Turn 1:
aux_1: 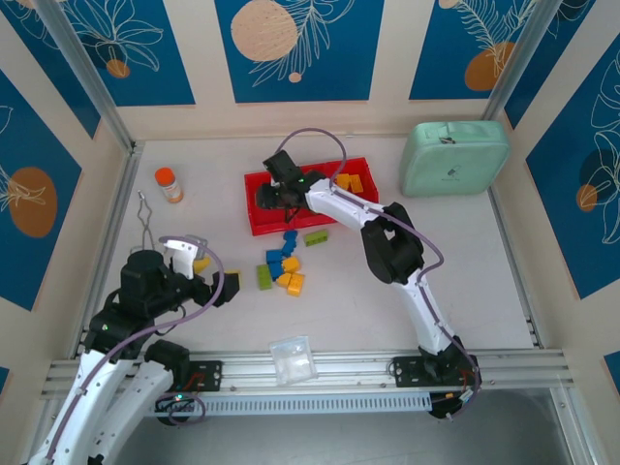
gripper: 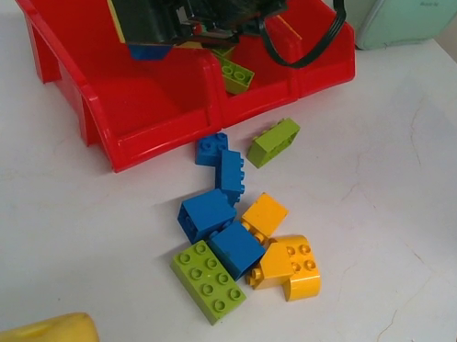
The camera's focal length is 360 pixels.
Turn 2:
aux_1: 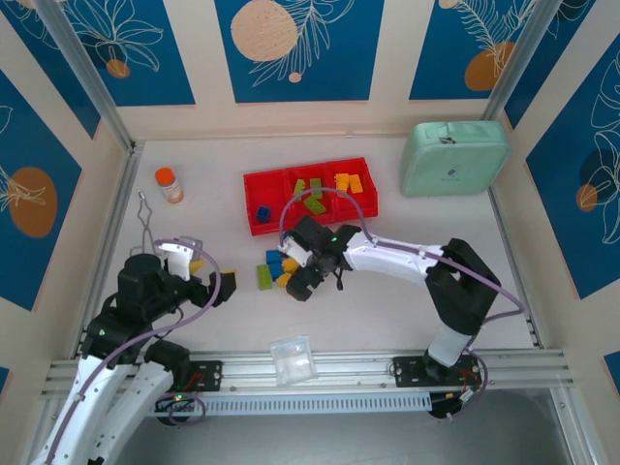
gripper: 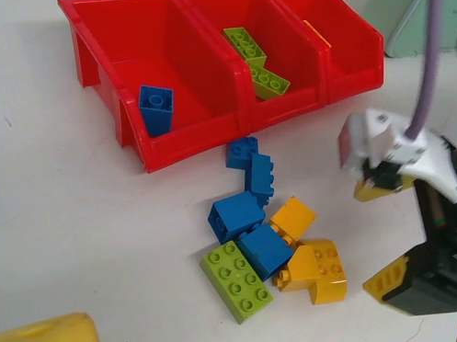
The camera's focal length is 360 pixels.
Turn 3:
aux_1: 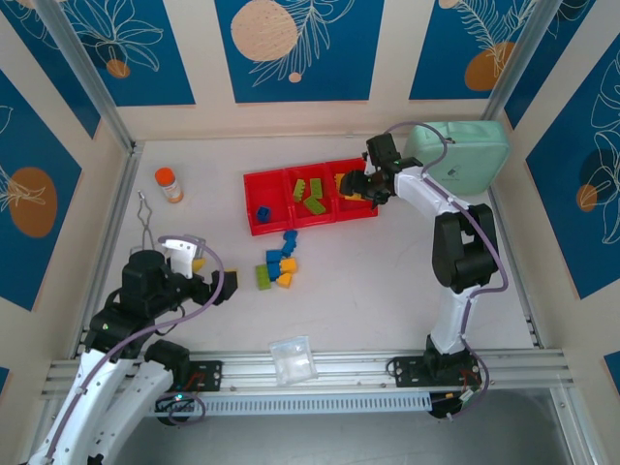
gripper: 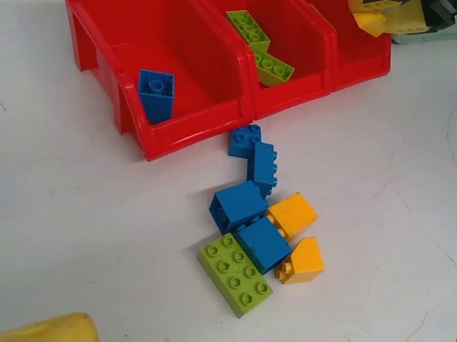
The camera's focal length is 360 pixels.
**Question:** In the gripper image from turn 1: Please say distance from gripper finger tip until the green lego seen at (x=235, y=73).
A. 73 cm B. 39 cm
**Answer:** B

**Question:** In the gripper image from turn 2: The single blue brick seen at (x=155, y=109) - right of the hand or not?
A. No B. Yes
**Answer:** A

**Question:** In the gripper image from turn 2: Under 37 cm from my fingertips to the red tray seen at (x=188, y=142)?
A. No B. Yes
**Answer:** B

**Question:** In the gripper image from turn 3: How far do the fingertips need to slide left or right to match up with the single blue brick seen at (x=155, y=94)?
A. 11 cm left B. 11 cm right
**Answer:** A

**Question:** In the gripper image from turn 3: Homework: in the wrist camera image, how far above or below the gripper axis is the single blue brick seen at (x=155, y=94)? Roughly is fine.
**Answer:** 1 cm up.

